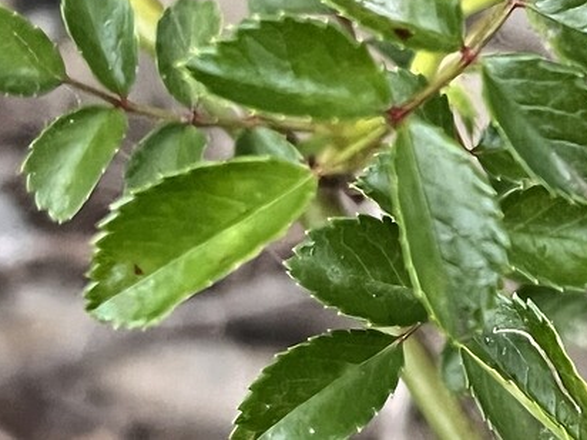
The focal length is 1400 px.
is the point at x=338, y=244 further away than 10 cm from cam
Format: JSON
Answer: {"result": true}
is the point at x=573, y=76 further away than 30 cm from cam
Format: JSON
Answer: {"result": false}
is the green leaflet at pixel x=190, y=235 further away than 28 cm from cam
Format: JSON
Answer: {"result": false}
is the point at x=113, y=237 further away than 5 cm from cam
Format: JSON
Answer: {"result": true}
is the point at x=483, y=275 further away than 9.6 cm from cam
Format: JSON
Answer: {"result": true}
